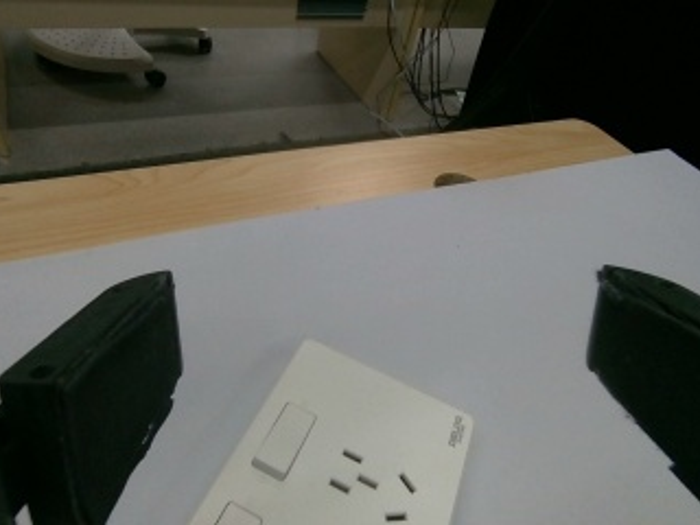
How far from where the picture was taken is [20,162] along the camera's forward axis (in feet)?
4.013

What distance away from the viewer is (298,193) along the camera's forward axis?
1.207 ft

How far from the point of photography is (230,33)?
6.557 feet

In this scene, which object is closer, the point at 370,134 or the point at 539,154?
the point at 539,154

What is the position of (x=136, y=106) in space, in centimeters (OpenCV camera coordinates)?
(-68.6, -50.3, 149.9)

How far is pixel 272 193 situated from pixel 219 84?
59.25 inches

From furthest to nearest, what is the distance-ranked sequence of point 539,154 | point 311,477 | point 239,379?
point 539,154 > point 239,379 > point 311,477

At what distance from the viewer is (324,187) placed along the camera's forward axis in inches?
14.96

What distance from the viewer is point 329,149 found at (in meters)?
0.415

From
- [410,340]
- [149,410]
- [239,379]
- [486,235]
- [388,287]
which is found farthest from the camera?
[486,235]

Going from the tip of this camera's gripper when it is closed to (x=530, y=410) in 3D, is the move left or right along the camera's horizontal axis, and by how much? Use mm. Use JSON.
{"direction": "right", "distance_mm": 87}

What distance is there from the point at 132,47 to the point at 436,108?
104.9 centimetres

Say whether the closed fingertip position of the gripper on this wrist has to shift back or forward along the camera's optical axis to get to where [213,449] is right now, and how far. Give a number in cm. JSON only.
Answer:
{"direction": "forward", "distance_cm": 8.9}

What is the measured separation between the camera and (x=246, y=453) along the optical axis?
179 millimetres

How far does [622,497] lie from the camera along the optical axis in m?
0.223

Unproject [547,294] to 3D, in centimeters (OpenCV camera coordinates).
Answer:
(12.8, 2.1, 31.1)

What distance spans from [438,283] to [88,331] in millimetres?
248

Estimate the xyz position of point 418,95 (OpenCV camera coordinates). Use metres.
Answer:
(0.236, -0.576, 1.640)

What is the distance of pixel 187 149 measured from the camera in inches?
54.75

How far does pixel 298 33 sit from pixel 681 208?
2033mm

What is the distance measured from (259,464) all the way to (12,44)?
2.031 m

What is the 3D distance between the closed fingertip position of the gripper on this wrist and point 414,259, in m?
0.199

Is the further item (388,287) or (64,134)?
(64,134)

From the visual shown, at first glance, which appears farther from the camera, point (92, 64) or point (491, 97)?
point (92, 64)

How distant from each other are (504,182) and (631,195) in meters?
0.119

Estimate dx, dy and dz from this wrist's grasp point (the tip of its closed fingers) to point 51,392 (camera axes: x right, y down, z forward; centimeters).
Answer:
(-4.2, 0.8, -5.7)

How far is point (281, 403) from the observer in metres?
0.196
